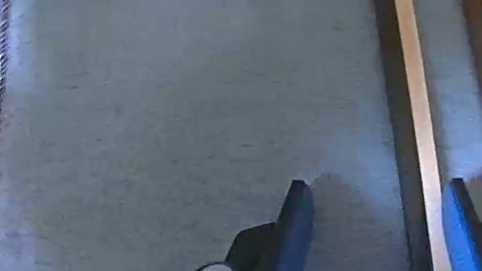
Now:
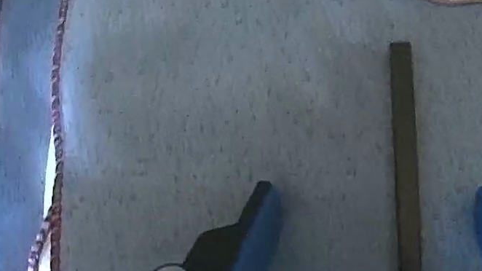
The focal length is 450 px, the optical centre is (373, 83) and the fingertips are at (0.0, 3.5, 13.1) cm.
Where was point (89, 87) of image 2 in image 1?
[31, 15]
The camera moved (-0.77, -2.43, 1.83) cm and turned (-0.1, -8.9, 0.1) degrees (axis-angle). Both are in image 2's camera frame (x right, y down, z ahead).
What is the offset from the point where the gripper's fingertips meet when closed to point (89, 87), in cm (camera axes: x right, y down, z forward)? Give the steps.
Same point in image 1: (31, 15)
Lens distortion: too large to triangulate
Depth by eye ≈ 12.1 cm
Right of the camera ≈ -8.9 cm
Down from the camera ≈ 0.1 cm
From the fingertips = (right, down, depth) - fingertips = (-8.9, 0.1, 12.1) - (0.0, 3.5, 13.1) = (-8.9, -3.4, -1.0) cm
Is that point where the fingertips would close? no
